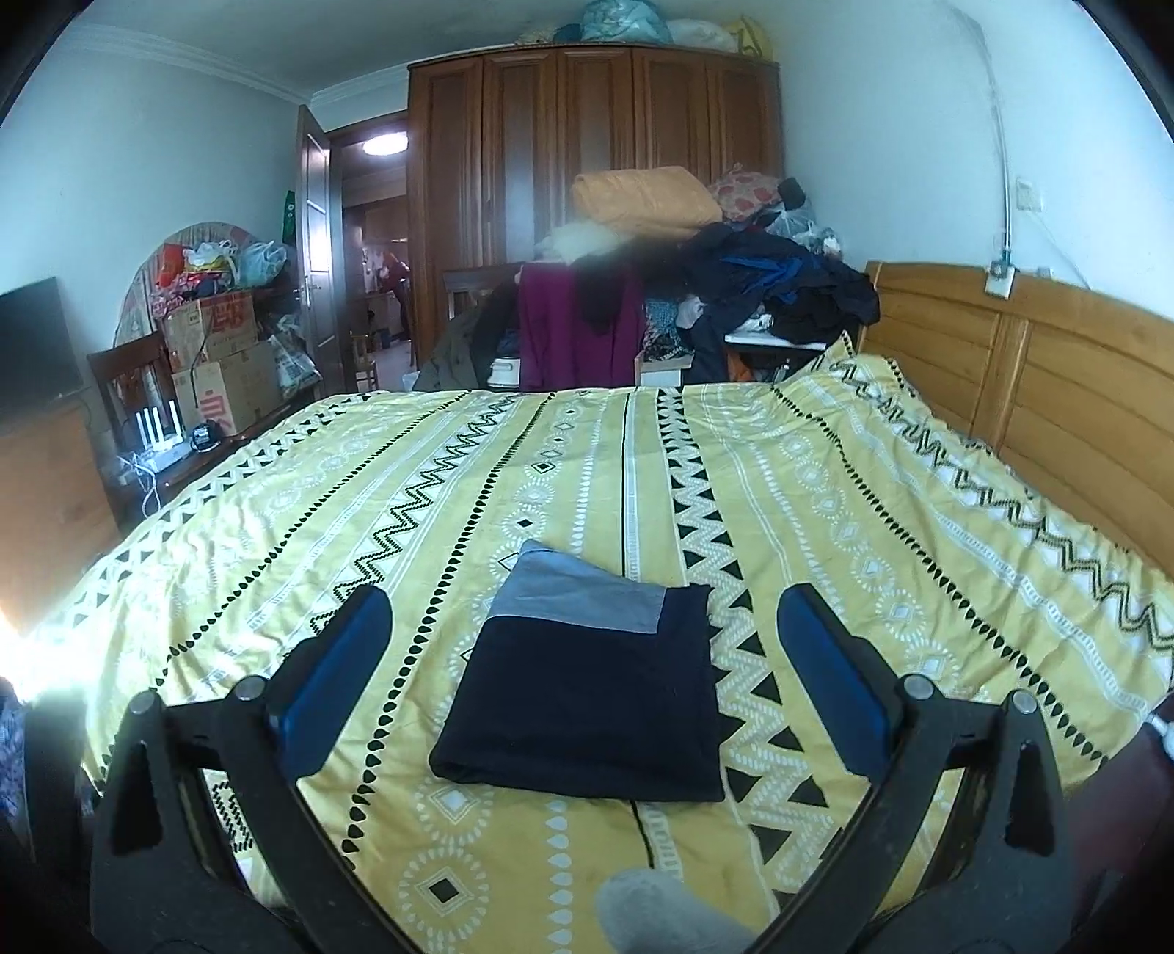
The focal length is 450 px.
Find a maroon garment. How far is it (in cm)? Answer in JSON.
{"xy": [564, 352], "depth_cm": 163.3}
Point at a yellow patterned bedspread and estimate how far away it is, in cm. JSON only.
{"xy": [825, 478], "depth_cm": 78.0}
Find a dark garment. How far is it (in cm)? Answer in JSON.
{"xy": [585, 693], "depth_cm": 39.6}
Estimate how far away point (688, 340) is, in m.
1.632
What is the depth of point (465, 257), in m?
2.018
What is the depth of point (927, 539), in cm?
53.6
